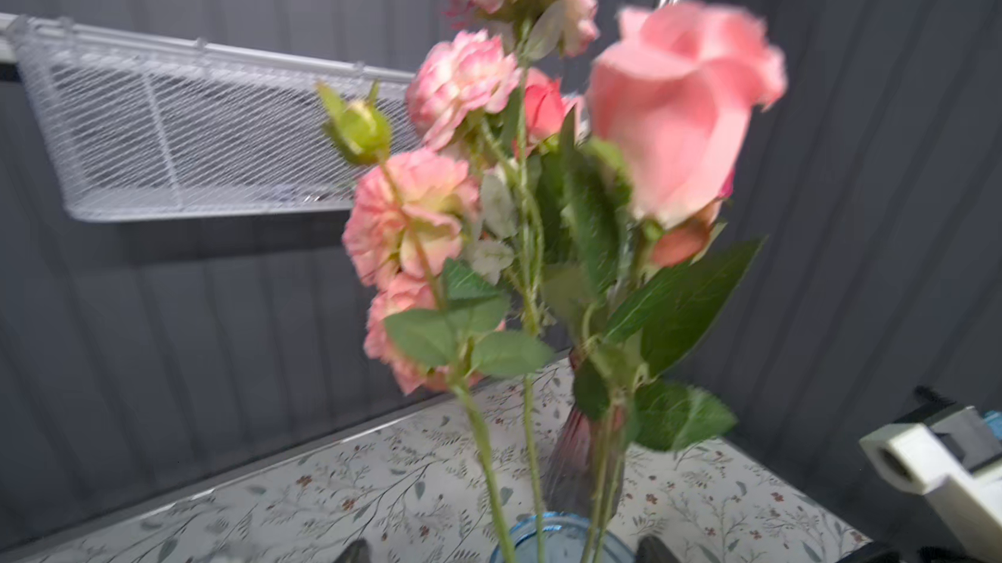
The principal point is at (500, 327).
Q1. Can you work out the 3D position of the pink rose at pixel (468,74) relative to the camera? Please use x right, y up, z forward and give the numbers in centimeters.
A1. (-1.8, 12.4, 20.6)

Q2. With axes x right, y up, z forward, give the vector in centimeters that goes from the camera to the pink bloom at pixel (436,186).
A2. (-3.2, 6.7, 19.7)

